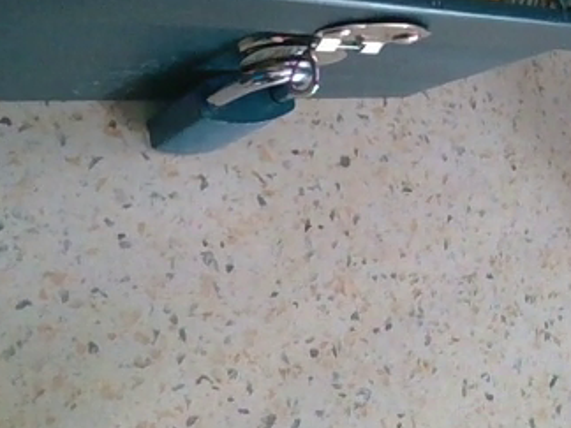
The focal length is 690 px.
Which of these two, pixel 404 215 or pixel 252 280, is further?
pixel 404 215

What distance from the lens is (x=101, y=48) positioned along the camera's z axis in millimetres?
107

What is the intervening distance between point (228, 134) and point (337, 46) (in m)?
0.039

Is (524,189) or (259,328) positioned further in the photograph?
(524,189)

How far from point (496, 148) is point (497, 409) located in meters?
0.083

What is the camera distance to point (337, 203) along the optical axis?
0.188 meters

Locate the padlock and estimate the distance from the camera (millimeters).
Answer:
(221,111), 133 millimeters

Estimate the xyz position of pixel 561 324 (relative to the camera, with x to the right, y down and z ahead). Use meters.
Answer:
(0.095, 0.038, 0.243)

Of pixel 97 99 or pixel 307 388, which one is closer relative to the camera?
pixel 97 99

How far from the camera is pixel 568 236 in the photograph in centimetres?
25.3

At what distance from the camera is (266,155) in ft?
0.576

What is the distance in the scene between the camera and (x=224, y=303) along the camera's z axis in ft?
0.540

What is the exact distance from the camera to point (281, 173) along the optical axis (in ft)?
0.584

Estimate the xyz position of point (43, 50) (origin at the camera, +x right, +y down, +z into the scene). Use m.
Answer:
(-0.037, -0.025, 0.103)

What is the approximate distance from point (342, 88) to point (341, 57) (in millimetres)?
56

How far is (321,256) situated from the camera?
0.183 metres

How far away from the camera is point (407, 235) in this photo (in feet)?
0.666

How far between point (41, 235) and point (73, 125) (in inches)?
0.95

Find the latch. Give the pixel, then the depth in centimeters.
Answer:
(355, 36), 10.9 centimeters
